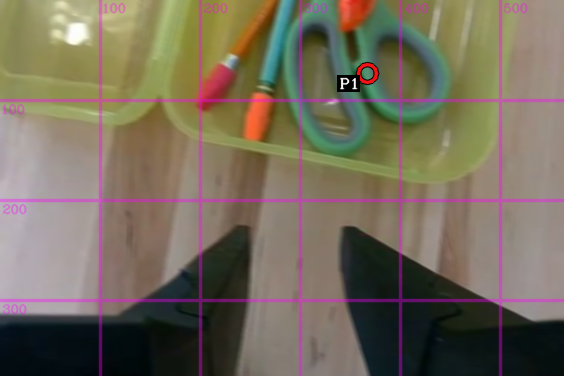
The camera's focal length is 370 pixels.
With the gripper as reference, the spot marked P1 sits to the right.
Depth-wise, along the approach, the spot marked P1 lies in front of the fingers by 8.5 centimeters.
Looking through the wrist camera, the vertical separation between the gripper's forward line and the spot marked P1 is 4.4 centimeters up.
